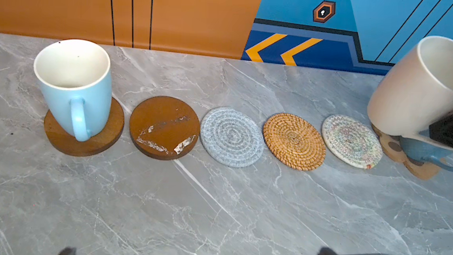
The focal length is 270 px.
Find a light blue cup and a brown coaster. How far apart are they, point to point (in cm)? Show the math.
Light blue cup: pixel (73, 64), depth ≈ 34.5 cm
Brown coaster: pixel (165, 129), depth ≈ 40.7 cm
Gap in the image plane ≈ 13.8 cm
Depth gap = 40.7 − 34.5 = 6.2 cm
Straight-line distance = √(gap in the image plane² + depth gap²) = √(13.8² + 6.2²) = 15.1 cm
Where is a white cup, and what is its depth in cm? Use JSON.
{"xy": [429, 77], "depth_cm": 26.8}
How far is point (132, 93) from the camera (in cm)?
45.5
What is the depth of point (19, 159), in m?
0.35
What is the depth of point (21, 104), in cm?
40.1
